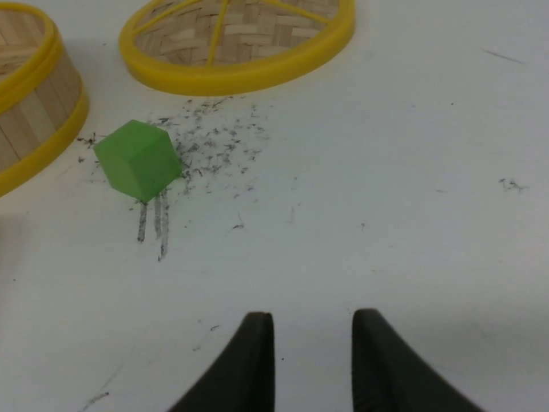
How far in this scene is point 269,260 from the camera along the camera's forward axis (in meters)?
0.286

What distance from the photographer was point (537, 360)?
221 mm

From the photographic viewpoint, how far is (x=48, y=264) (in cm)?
30.9

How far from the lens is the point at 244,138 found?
1.237 feet

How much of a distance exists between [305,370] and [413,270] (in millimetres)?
78

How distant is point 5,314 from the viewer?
285 mm

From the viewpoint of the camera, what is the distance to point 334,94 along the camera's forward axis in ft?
1.322

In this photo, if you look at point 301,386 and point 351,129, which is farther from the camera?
point 351,129

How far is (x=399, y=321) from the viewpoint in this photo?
24.6 centimetres

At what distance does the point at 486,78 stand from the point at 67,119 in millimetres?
317

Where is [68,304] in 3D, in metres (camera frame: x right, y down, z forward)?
(-0.111, 0.053, 0.283)

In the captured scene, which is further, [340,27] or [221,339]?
[340,27]

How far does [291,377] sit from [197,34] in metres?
0.323

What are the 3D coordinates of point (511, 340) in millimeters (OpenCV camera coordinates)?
(106, 60, 230)

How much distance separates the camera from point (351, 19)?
461mm

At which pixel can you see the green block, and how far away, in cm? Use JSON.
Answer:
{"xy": [138, 159], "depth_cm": 32.1}

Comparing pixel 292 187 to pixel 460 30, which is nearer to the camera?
pixel 292 187

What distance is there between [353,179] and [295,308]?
0.103 metres
